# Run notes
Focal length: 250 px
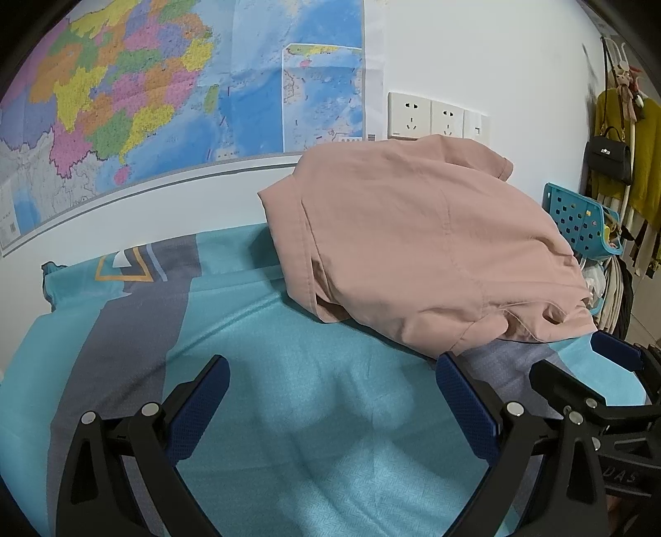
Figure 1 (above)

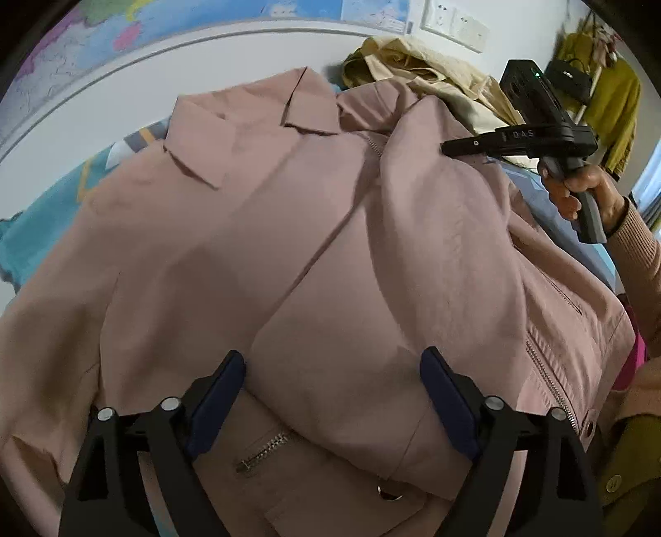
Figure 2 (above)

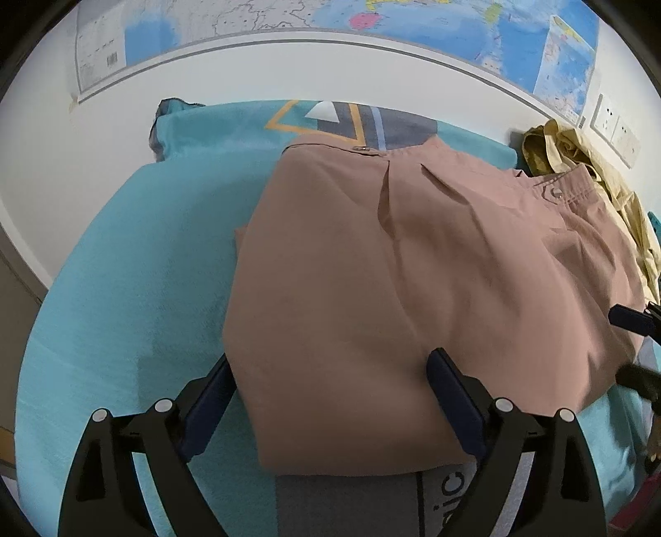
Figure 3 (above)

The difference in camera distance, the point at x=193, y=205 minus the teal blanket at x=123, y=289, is 2.3 inches.
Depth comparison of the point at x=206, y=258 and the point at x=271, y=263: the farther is the point at x=206, y=258.
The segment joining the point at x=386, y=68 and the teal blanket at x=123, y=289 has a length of 14.8 inches.
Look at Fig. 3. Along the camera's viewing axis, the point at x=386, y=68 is 9.6 inches out.
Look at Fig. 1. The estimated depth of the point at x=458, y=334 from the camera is 7.9 inches.
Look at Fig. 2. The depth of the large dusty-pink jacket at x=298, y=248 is 6.6 inches.
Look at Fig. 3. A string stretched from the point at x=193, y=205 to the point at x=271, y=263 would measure 5.4 inches.
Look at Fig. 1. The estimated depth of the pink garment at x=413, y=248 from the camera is 9.9 inches.
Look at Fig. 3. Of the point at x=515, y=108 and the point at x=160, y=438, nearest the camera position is the point at x=160, y=438.
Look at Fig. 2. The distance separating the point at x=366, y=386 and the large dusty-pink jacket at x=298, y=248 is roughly 3.8 inches.
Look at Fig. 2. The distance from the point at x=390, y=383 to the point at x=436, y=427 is 1.2 inches.
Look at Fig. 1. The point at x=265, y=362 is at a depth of 8.8 inches.
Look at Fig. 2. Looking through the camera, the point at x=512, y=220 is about 7.7 inches away.
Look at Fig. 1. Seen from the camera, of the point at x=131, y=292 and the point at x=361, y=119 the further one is the point at x=361, y=119.
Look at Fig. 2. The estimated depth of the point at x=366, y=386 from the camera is 4.4 inches.
